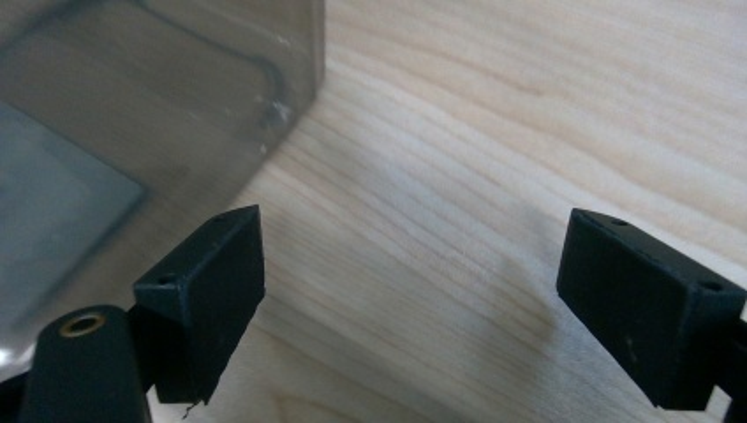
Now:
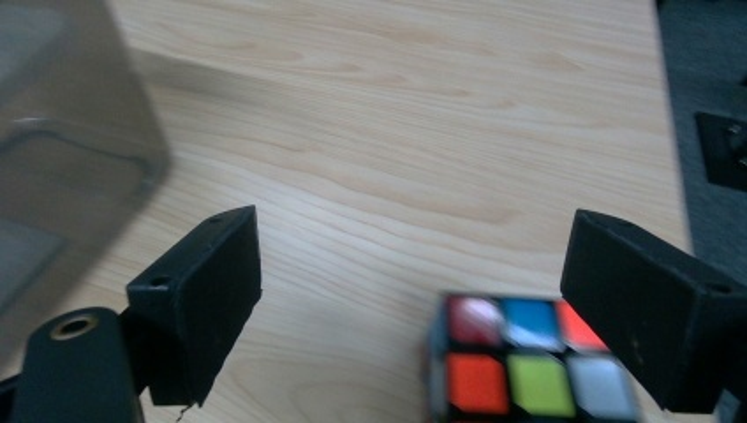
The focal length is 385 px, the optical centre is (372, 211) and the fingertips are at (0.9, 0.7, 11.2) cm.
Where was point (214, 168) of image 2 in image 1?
[385, 97]
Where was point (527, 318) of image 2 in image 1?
out of view
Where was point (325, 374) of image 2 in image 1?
out of view
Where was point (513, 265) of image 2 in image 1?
out of view
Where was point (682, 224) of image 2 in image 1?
out of view
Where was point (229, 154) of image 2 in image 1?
[413, 77]
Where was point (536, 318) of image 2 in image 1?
out of view
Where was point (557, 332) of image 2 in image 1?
out of view
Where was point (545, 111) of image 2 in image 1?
out of view
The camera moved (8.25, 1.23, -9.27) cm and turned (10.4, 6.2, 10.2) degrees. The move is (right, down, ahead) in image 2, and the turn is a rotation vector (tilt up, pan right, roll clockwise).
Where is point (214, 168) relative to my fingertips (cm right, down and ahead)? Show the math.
Match in image 1: (385, 97)
Lens distortion: small
Without the rotation = (385, 97) rotated by (-10.4, -6.2, -10.2) degrees = (330, 172)
Shift in x = 330 - 214 = 116 px
Pixels from centre = 330 - 372 = -42 px
Depth = (focal length · move right - pixels from centre · move ahead) / shift = (385 · 8.25 - (-42) · (-9.27)) / 116 = (3176.25 - 389.34) / 116 = 2786.91 / 116 = 24.0 cm
Right of the camera = (x - centre x) · depth / focal length = (214 - 372) · 24.0 / 385 = -9.8 cm
Down from the camera = (y - centre y) · depth / focal length = (168 - 211) · 24.0 / 385 = -2.7 cm
Offset = (right, down, depth) - fingertips = (-9.8, -2.7, 24.0) - (0.9, 0.7, 11.2) = (-10.7, -3.4, 12.8) cm
If I closed now, would that point be between the fingertips? no
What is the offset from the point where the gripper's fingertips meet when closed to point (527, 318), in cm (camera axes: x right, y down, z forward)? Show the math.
Match in image 1: out of view, so can't triangulate
Estimated depth ≈ 12.4 cm
Right of the camera = (x - centre x) · depth / focal length = (527 - 372) · 12.4 / 385 = 5.0 cm
Down from the camera = (y - centre y) · depth / focal length = (318 - 211) · 12.4 / 385 = 3.4 cm
Offset = (right, down, depth) - fingertips = (5.0, 3.4, 12.4) - (0.9, 0.7, 11.2) = (4.1, 2.7, 1.2) cm
If I closed now, would that point be between the fingertips? no
